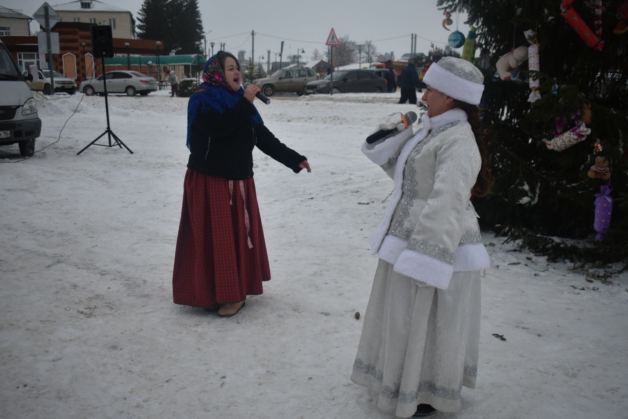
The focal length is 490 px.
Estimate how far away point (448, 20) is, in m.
5.062
